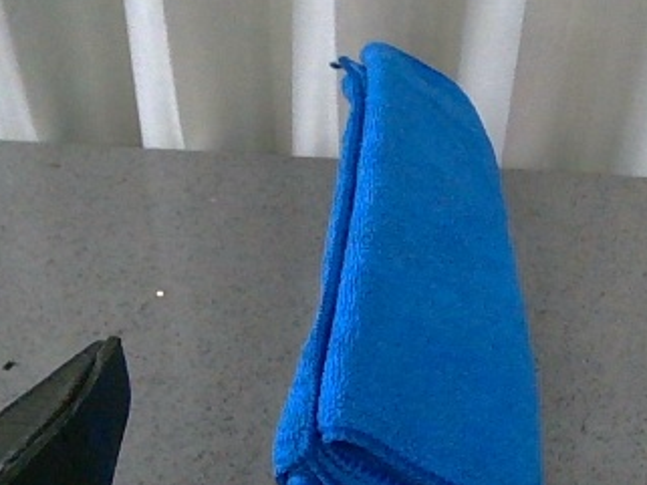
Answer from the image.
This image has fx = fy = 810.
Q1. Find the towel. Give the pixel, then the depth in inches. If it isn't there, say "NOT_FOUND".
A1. [424, 314], 13in

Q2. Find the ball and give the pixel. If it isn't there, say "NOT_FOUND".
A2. NOT_FOUND

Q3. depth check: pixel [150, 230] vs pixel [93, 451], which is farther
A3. pixel [150, 230]

